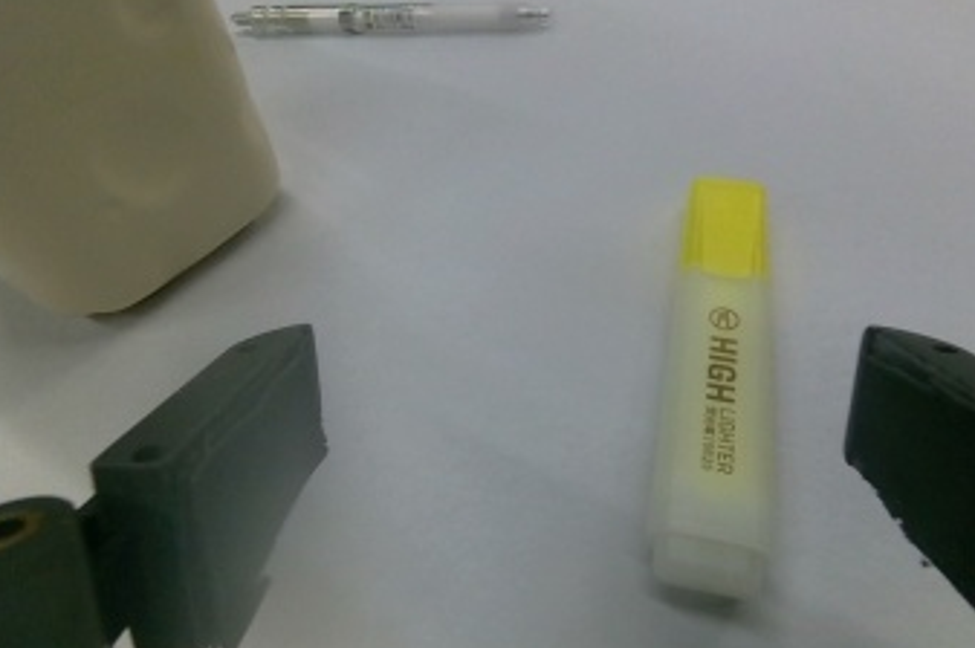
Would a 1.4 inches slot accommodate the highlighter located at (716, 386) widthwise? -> Yes.
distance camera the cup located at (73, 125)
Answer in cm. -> Approximately 14.3 centimeters.
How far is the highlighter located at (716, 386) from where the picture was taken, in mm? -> Approximately 145 millimeters.
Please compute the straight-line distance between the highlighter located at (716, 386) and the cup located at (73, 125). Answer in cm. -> Approximately 15.9 centimeters.
